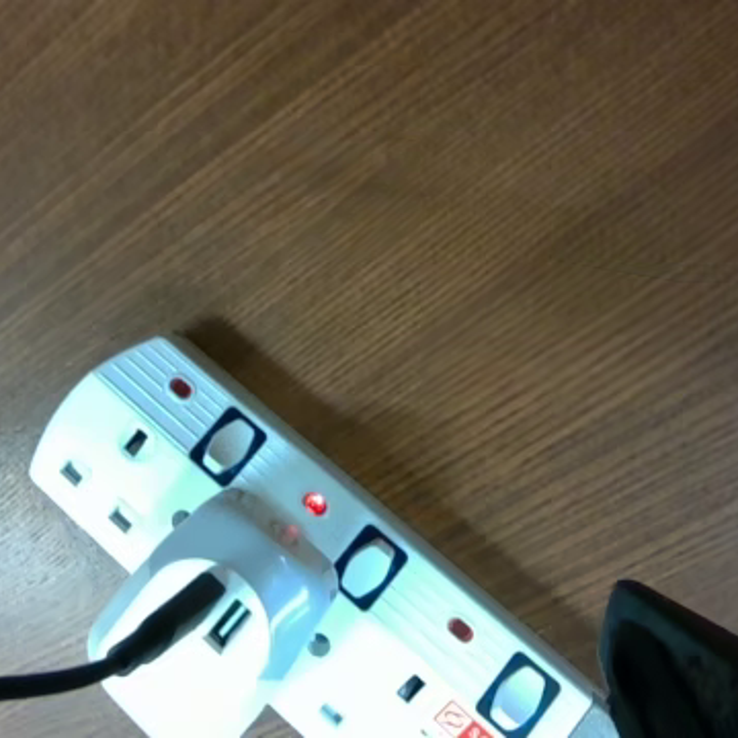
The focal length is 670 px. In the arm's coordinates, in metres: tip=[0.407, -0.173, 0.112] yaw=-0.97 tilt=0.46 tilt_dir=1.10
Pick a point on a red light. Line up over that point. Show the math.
Red light: at (314, 501)
Going straight down, the gripper lands at: (373, 467)
Error right in the image ≈ -0.016 m
Error up in the image ≈ -0.007 m
Image right, in the arm's axes = (cos(yaw), sin(yaw)) = (cos(-0.97), sin(-0.97)) = (0.565, -0.825)
Image up, in the arm's axes = (-sin(yaw), cos(yaw)) = (0.825, 0.565)
Move = error right × image right + error up × image up = -0.016 × (0.565, -0.825) + (-0.007) × (0.825, 0.565) = (-0.015, 0.009) m
Target = tip + move = (0.407, -0.173) + (-0.015, 0.009) = (0.392, -0.164) m
Length of the move = √((-0.015)² + 0.009²) = 0.017 m
Lined up before the move (within 0.02 m)? 0.017 < 0.02, so yes
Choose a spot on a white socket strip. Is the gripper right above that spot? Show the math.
White socket strip: at (437, 669)
Going straight down, the gripper lands at: (373, 467)
Error right in the image ≈ 0.021 m
Error up in the image ≈ -0.053 m
Image right, in the arm's axes = (cos(yaw), sin(yaw)) = (cos(-0.97), sin(-0.97)) = (0.565, -0.825)
Image up, in the arm's axes = (-sin(yaw), cos(yaw)) = (0.825, 0.565)
Move = error right × image right + error up × image up = 0.021 × (0.565, -0.825) + (-0.053) × (0.825, 0.565) = (-0.032, -0.047) m
Target = tip + move = (0.407, -0.173) + (-0.032, -0.047) = (0.375, -0.220) m
Length of the move = √((-0.032)² + (-0.047)²) = 0.057 m
Lined up (within 0.02 m)? 0.057 ≥ 0.02, so no
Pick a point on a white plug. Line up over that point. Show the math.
White plug: at (199, 693)
Going straight down, the gripper lands at: (373, 467)
Error right in the image ≈ -0.037 m
Error up in the image ≈ -0.049 m
Image right, in the arm's axes = (cos(yaw), sin(yaw)) = (cos(-0.97), sin(-0.97)) = (0.565, -0.825)
Image up, in the arm's axes = (-sin(yaw), cos(yaw)) = (0.825, 0.565)
Move = error right × image right + error up × image up = -0.037 × (0.565, -0.825) + (-0.049) × (0.825, 0.565) = (-0.061, 0.003) m
Target = tip + move = (0.407, -0.173) + (-0.061, 0.003) = (0.346, -0.170) m
Length of the move = √((-0.061)² + 0.003²) = 0.061 m
Lined up before the move (within 0.02 m)? 0.061 ≥ 0.02, so no
